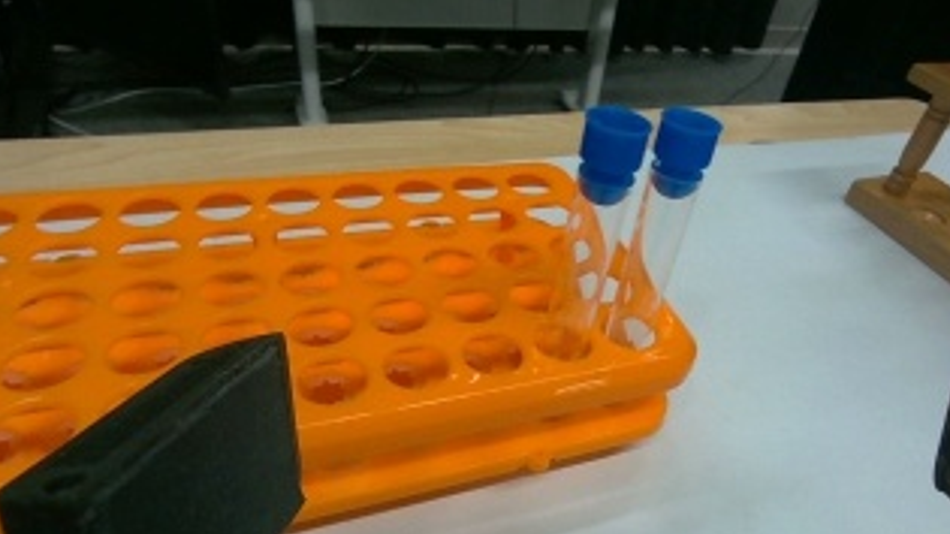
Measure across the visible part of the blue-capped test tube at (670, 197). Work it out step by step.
Actual span ≈ 7.3 cm
Opposite edges: (631, 346), (694, 110)
Span in the image = sqrt((694 - 631)^2 + (346 - 110)^2) = 244 px
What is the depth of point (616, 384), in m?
0.198
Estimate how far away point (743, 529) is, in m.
0.216
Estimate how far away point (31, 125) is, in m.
1.307
